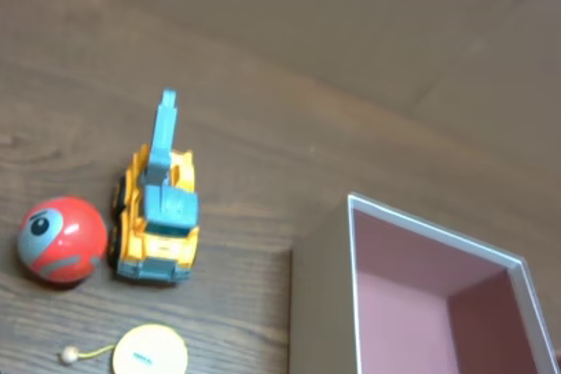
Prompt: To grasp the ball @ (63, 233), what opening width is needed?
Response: Approximately 0.055 m.

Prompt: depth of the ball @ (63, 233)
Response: Approximately 0.282 m.

